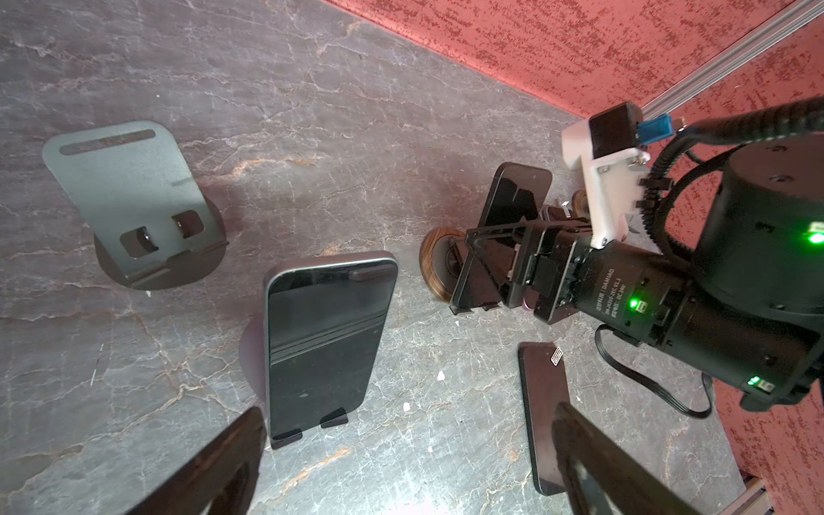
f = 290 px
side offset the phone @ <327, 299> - 0.04 m left
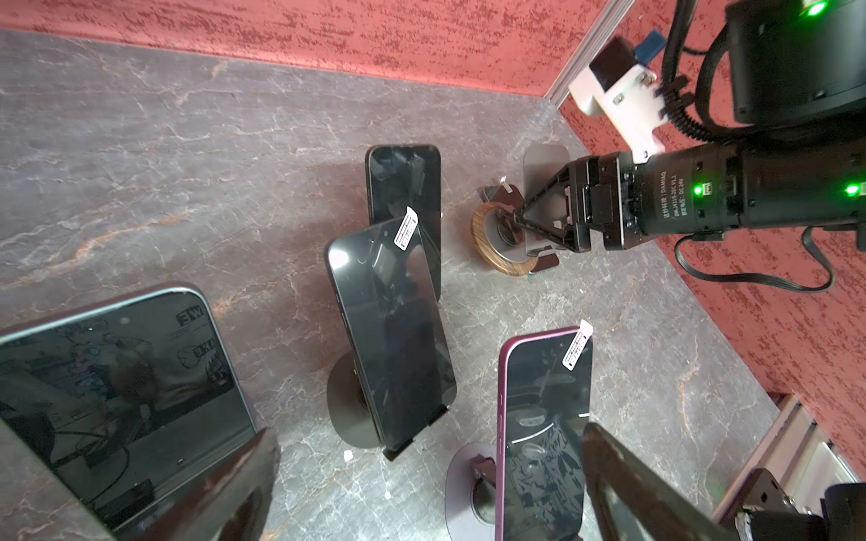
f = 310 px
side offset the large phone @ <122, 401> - 0.14 m left
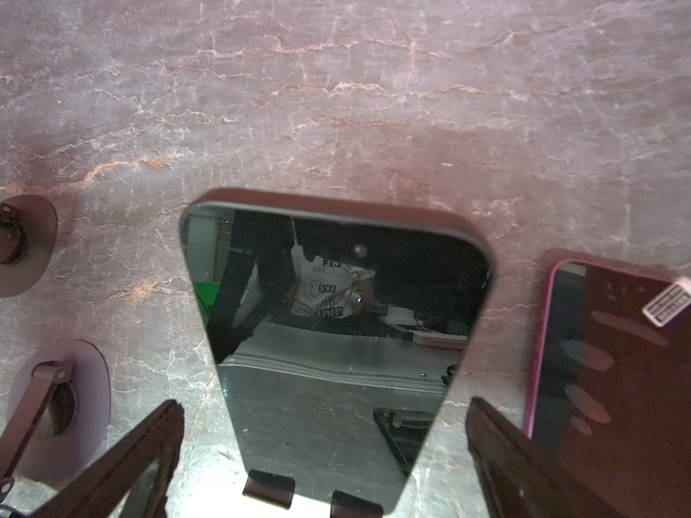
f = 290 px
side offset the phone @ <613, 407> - 0.15 m right
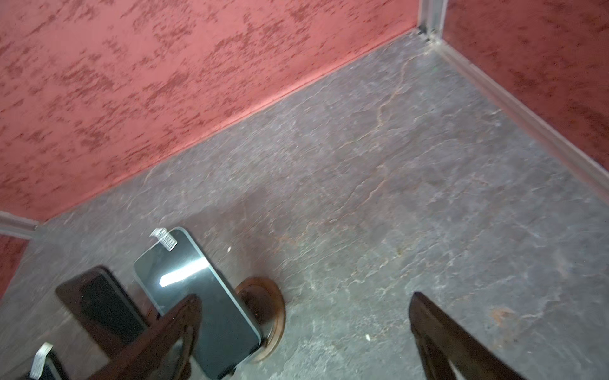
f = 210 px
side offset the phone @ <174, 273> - 0.13 m left
